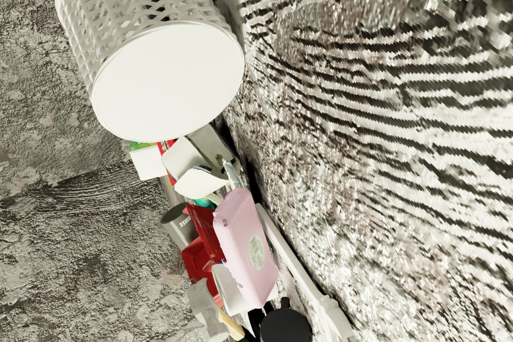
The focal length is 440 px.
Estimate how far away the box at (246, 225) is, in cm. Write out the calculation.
Edges: (223, 159), (269, 296)
Physical span ≈ 21.6 cm
Span in pixels = √((269 - 223)² + (296 - 159)²) = 145 px
Distance = focal length · physical span / span in pixels = 440 · 21.6 / 145 = 65.5 cm
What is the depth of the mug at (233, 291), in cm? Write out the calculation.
Edges: (217, 289), (278, 289)
Physical span ≈ 10.9 cm
Span in pixels = 278 - 217 = 61 px
Distance = focal length · physical span / span in pixels = 440 · 10.9 / 61 = 78.6 cm
